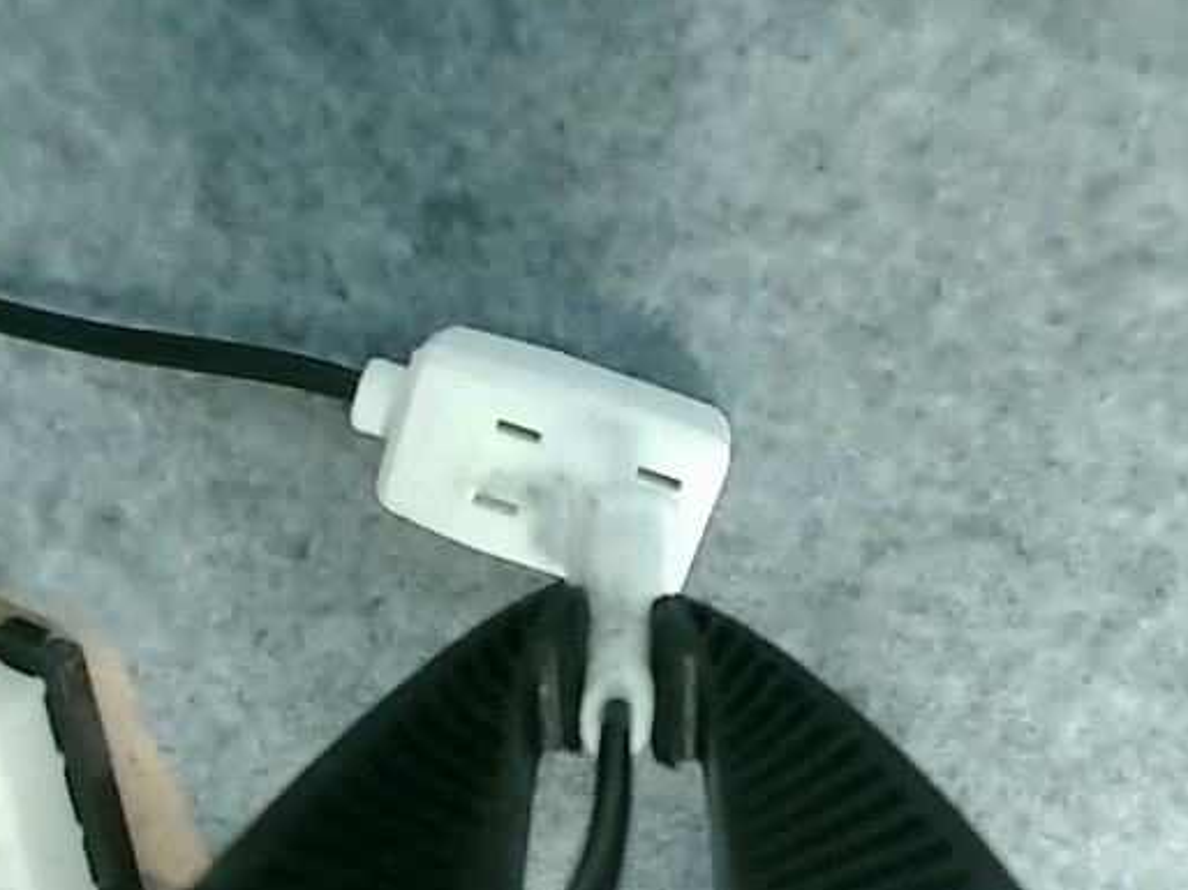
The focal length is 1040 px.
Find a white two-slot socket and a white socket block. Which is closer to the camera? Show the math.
White two-slot socket: pixel (507, 431), depth ≈ 14.3 cm
White socket block: pixel (15, 886), depth ≈ 17.5 cm
Depths: 14.3 < 17.5
Closer to the camera: white two-slot socket
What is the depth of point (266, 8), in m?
0.132
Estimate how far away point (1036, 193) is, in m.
0.140
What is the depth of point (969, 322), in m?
0.148
